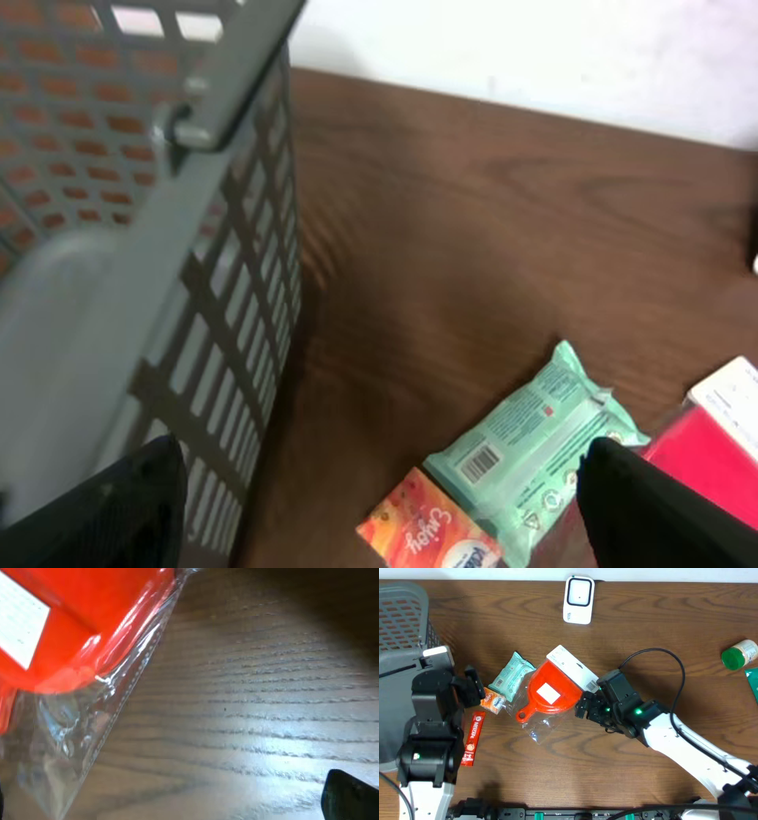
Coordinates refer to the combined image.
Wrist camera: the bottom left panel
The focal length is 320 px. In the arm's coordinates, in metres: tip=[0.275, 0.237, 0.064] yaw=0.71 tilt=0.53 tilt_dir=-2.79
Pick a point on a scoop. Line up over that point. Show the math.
Scoop: at (50, 594)
Spot straight below the gripper: (234, 718)
Error right in the image ≈ -0.098 m
Error up in the image ≈ 0.059 m
Image right, in the arm's axes = (cos(yaw), sin(yaw)) = (cos(0.71), sin(0.71)) = (0.758, 0.652)
Image up, in the arm's axes = (-sin(yaw), cos(yaw)) = (-0.652, 0.758)
Move = error right × image right + error up × image up = -0.098 × (0.758, 0.652) + 0.059 × (-0.652, 0.758) = (-0.113, -0.019) m
Goal = tip + move = (0.275, 0.237) + (-0.113, -0.019) = (0.162, 0.218) m
Length of the move = √((-0.113)² + (-0.019)²) = 0.115 m
Lined up before moving (within 0.02 m)? 0.115 ≥ 0.02, so no
